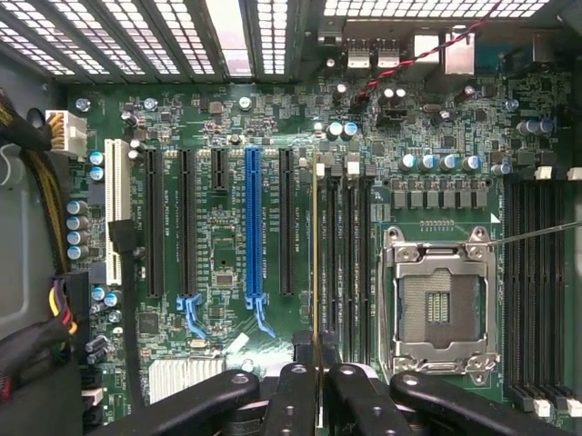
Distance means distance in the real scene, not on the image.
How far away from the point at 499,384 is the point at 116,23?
297 mm

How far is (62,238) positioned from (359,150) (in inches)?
7.52

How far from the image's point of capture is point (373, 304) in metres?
0.227

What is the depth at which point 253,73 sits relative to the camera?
21.2 centimetres

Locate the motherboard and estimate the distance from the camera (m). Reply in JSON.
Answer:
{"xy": [219, 262], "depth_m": 0.225}

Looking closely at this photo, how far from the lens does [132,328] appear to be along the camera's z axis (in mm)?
217

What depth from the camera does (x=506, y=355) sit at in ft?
0.754

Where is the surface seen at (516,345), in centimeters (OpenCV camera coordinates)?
(14.6, 8.0, 22.8)

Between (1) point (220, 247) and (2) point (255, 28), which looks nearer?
(2) point (255, 28)

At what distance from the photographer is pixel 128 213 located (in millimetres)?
219

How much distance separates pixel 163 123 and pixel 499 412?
21.8cm

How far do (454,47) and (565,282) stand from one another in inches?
6.50

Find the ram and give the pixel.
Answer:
[315, 253]

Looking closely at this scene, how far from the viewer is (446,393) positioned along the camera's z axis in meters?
0.093

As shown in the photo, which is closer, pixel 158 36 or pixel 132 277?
pixel 158 36

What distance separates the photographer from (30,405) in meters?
0.161

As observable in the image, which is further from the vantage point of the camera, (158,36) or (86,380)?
(86,380)

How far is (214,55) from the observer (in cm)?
18.8

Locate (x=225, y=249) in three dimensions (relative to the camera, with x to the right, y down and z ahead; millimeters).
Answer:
(-41, 17, 225)
